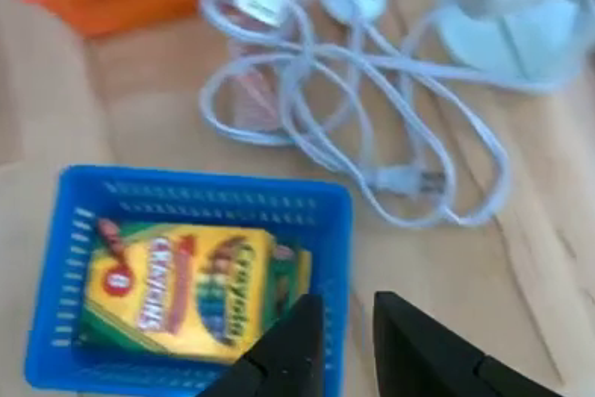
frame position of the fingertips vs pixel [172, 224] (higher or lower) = Lower.
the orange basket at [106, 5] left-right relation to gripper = Left.
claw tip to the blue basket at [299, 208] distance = 164mm.
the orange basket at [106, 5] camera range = 305mm.
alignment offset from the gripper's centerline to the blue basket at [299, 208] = Left 18mm, then down 24mm.
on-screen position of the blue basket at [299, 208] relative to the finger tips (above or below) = Above.
